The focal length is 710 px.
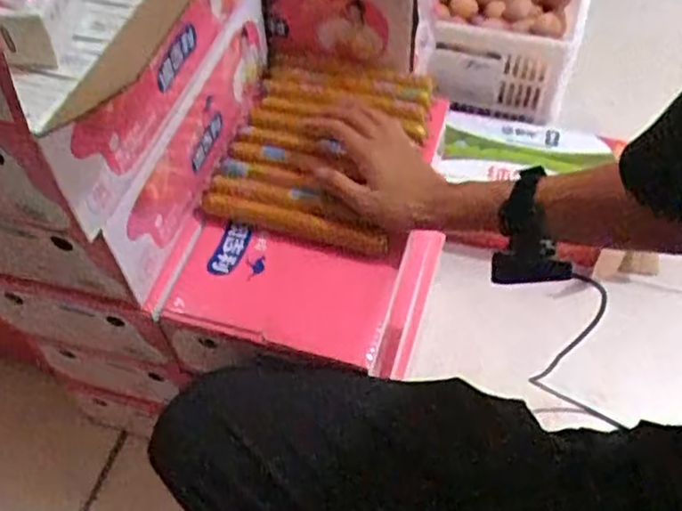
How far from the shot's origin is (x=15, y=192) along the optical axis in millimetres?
532

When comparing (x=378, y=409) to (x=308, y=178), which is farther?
(x=308, y=178)

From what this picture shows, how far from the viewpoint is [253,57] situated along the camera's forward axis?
2.643 ft

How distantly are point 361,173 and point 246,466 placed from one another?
30.9 cm

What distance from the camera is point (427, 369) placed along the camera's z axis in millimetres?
1049

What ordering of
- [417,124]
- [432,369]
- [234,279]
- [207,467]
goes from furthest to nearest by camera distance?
1. [432,369]
2. [417,124]
3. [234,279]
4. [207,467]

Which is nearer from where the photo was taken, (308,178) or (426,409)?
(426,409)

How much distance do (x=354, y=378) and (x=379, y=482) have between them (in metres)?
0.09

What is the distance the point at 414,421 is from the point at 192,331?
23.0cm

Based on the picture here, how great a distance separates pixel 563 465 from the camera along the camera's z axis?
544mm

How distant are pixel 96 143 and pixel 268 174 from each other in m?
0.23

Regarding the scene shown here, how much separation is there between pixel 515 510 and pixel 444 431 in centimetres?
8.4

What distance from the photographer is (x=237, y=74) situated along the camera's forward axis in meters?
0.78

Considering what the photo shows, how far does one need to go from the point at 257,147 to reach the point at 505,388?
1.820 feet

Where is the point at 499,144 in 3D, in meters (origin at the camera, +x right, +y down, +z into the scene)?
(0.243, -0.171, 1.097)

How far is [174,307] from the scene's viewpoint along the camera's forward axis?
664 mm

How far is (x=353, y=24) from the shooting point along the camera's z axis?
877 mm

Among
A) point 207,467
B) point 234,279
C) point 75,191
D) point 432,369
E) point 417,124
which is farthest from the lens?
point 432,369

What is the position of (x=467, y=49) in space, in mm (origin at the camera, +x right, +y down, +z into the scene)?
(195, -316, 1093)

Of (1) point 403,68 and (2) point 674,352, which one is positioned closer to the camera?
(1) point 403,68

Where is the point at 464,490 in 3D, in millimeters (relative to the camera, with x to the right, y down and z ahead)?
(98, 187, 566)

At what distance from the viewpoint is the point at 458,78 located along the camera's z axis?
110.8 cm

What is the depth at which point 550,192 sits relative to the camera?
1.951 ft
